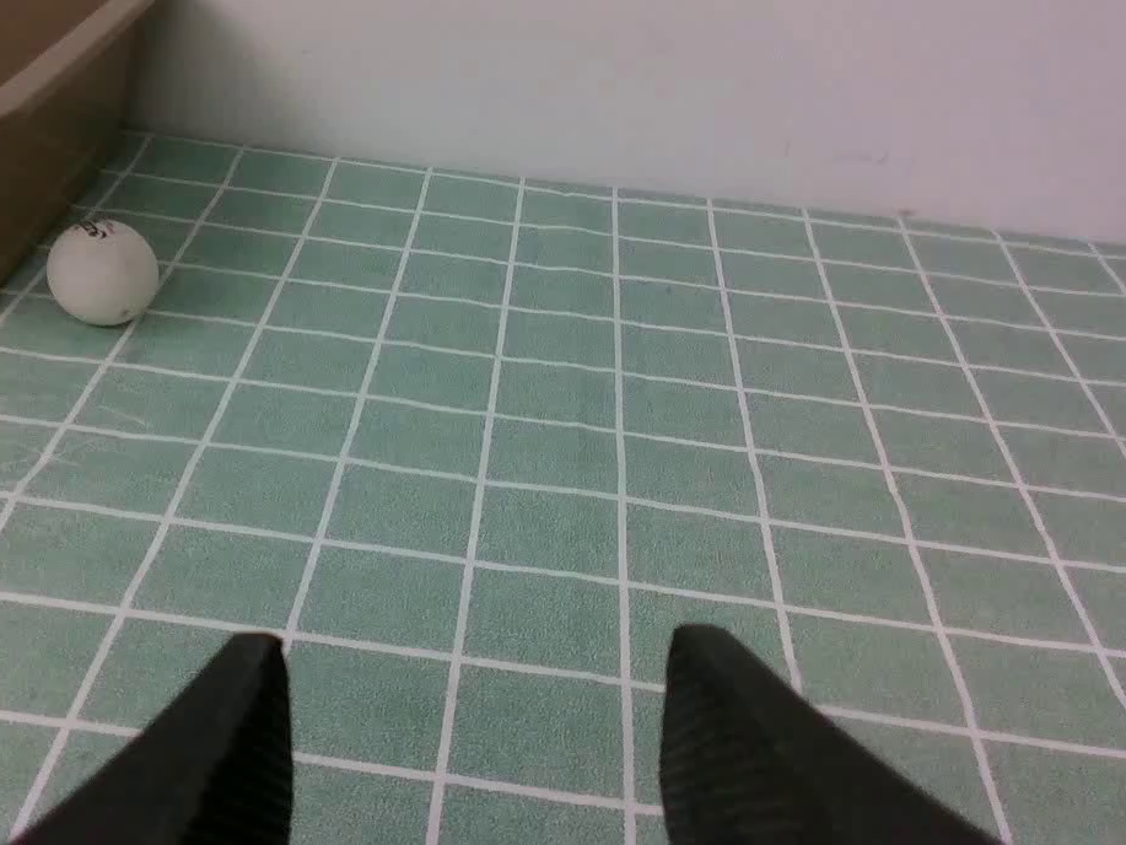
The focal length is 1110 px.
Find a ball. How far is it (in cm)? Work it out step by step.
Pixel: (106, 275)
Endpoints: (62, 233), (140, 311)
Size in pixels = √((140 − 62)² + (311 − 233)²) = 110 px
Actual size ≈ 4.0 cm
Depth = focal length × actual size / size in pixels = 1110 × 4.0 / 110 = 40.4 cm
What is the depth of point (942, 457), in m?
0.416
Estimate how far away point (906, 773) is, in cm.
29.9
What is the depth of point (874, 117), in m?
0.557
